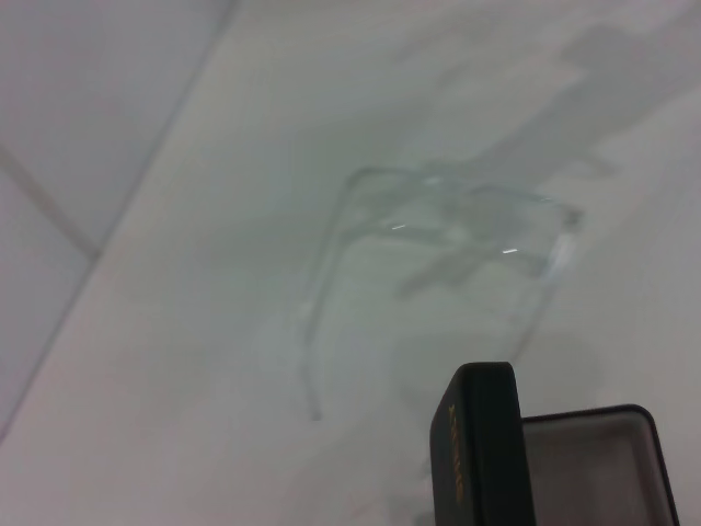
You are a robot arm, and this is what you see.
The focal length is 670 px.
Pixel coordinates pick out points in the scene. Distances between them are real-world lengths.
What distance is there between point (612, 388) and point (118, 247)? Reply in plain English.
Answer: The direct distance between point (612, 388) and point (118, 247) works out to 35.5 cm.
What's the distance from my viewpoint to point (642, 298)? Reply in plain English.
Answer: Point (642, 298) is at a depth of 33.5 cm.
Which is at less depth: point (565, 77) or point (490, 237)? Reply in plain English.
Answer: Point (565, 77) and point (490, 237) differ in depth, and the closer of them is point (490, 237).
